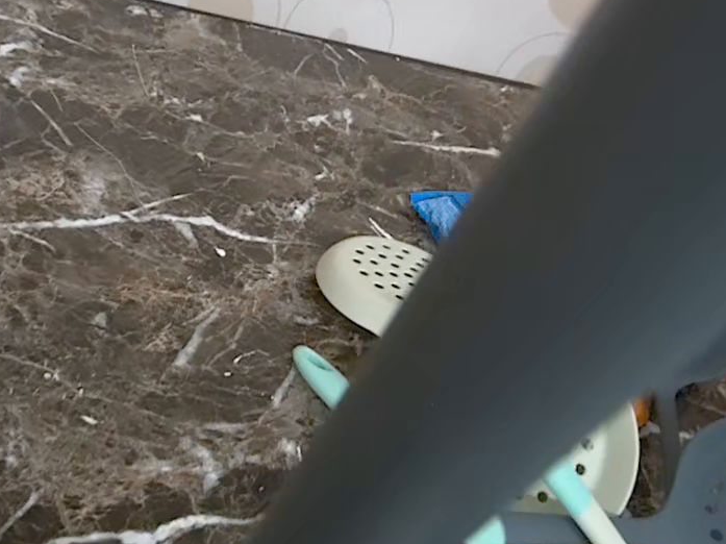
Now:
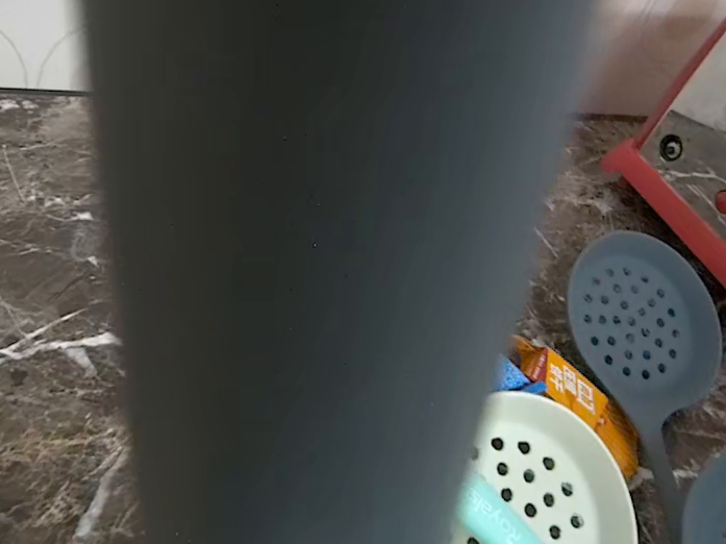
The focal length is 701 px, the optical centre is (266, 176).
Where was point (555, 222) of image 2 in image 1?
hidden
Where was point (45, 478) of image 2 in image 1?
[153, 317]
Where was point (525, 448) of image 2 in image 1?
hidden
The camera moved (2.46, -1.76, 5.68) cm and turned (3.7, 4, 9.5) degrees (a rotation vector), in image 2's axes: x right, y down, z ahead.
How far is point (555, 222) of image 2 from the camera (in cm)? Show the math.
Same point in image 1: hidden, so can't triangulate
Depth ~ 53.7 cm
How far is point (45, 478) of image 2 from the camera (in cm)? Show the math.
Same point in image 1: (153, 317)
Lens distortion: small, but non-square pixels can throw off triangulation
Depth ~ 29.9 cm
